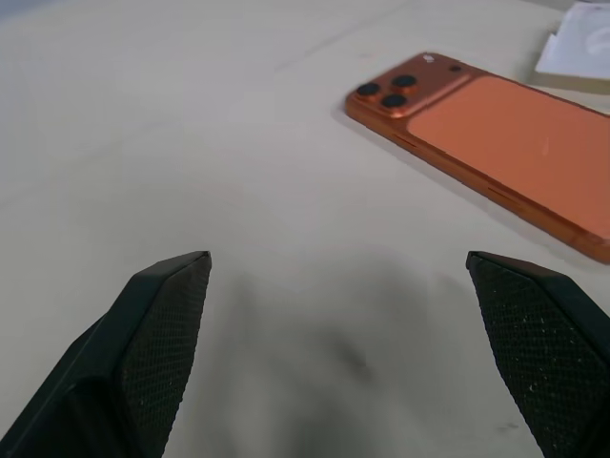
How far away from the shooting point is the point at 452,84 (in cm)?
20.9

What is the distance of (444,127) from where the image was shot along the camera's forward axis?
187 mm

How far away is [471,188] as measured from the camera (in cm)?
16.9

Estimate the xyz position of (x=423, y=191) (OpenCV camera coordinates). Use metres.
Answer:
(0.054, -0.017, 0.172)

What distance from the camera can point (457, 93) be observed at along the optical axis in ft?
0.67

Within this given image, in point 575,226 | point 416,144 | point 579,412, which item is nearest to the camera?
point 579,412

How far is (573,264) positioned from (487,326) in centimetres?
6.8

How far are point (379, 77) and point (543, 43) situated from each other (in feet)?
0.38

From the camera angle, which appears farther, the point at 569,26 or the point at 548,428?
the point at 569,26

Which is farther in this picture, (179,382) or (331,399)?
(331,399)

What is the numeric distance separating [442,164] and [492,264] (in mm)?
98

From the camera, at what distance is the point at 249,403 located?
0.371 ft

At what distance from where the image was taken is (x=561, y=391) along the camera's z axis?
0.06 meters

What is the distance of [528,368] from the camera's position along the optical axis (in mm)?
74

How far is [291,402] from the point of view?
0.11 meters

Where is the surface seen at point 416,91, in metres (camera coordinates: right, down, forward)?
(0.062, -0.077, 0.209)

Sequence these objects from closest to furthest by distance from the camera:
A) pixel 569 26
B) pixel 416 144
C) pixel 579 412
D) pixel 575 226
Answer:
pixel 579 412 → pixel 575 226 → pixel 416 144 → pixel 569 26

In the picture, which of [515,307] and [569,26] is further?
[569,26]

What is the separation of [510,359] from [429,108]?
0.15m

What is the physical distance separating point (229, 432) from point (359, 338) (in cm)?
4.8

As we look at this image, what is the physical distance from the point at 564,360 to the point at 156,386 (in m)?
0.07

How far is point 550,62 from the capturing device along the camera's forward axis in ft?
0.74

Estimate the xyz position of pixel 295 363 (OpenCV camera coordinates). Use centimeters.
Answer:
(-0.3, 4.3, 12.0)
